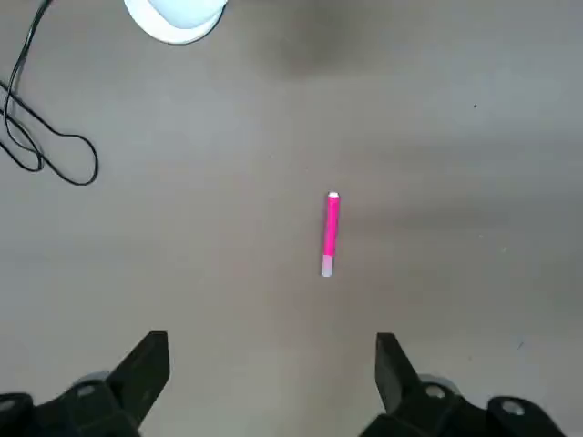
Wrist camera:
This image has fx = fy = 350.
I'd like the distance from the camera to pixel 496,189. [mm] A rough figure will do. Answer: Approximately 521 mm.
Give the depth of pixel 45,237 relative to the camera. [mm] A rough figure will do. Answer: Approximately 567 mm.
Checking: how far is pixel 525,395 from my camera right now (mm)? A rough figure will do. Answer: Approximately 603 mm.
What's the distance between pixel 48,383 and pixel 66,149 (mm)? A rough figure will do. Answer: Approximately 425 mm.
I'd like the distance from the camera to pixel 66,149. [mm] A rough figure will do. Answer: Approximately 531 mm.
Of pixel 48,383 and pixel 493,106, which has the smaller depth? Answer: Pixel 493,106.
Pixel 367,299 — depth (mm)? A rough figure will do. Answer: Approximately 570 mm.
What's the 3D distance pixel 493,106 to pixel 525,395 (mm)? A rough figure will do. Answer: Approximately 488 mm.
